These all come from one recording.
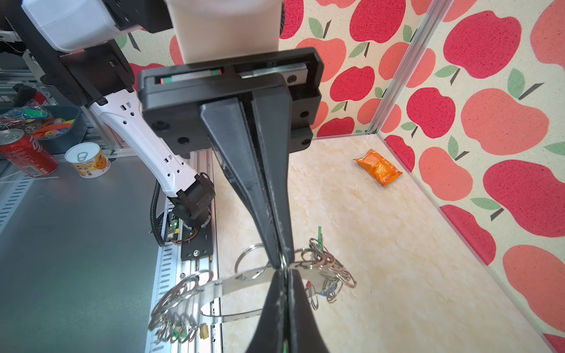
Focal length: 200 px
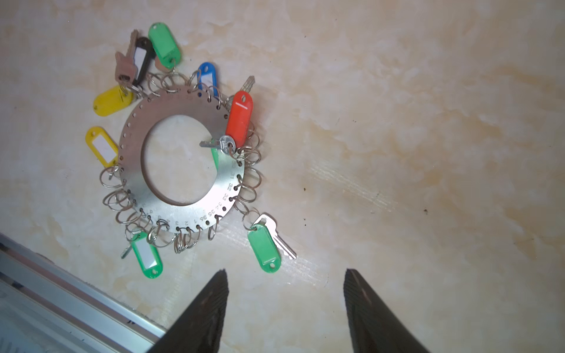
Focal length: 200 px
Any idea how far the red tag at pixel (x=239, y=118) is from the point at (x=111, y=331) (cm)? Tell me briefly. Just about 26.7 centimetres.
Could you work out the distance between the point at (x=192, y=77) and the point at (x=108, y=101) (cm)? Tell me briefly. roughly 9.9 centimetres
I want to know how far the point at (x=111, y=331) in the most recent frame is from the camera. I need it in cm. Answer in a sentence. The point at (x=111, y=331) in the most recent frame sits about 22.1 centimetres away.
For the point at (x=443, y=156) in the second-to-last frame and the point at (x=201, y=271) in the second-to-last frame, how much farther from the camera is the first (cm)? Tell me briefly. About 22.5 centimetres further away.
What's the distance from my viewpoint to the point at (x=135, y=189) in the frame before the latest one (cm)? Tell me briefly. 56.1 centimetres, roughly.
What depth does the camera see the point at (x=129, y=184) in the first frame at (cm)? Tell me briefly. 57.0 centimetres or so.
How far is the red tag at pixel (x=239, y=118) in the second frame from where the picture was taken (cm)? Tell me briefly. Roughly 17.8 centimetres from the viewpoint.
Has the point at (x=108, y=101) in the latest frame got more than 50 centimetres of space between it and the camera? no
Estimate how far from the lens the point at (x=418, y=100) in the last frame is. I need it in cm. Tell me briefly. 18.6 centimetres or so.
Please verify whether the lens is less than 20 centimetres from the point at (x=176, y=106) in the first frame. yes
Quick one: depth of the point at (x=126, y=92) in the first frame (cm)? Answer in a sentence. The depth is 33.7 centimetres.
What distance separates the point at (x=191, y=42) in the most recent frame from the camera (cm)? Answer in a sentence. Its depth is about 20.6 centimetres.
